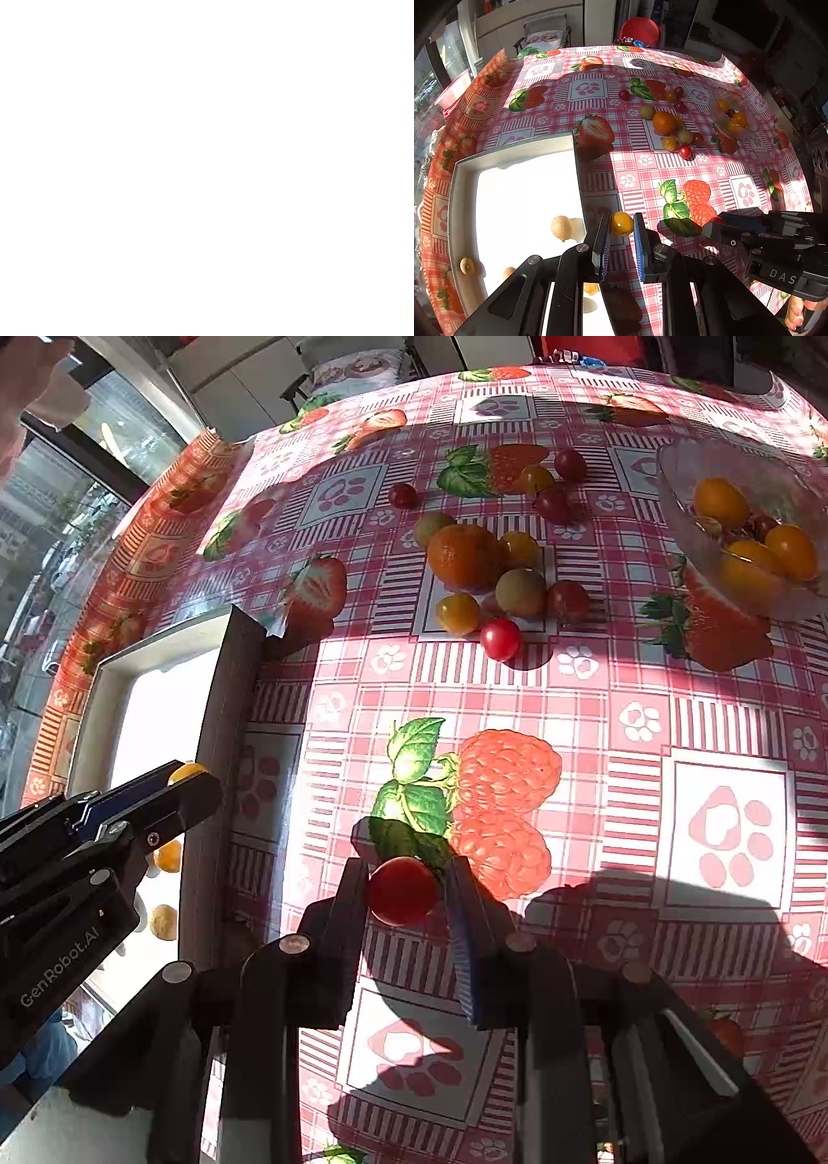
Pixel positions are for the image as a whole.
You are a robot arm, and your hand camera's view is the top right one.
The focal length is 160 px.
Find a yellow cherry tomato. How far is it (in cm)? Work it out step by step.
Position in the image: (621, 223)
Opposite edges: (621, 236), (623, 211)
Size in pixels = √((623 − 621)² + (236 − 211)²) = 25 px
True size ≈ 1.9 cm
Depth = focal length × true size ÷ size in pixels = 160 × 1.9 ÷ 25 = 12.2 cm
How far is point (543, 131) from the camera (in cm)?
22.4
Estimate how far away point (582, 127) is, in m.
0.232
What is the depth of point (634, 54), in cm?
36.3
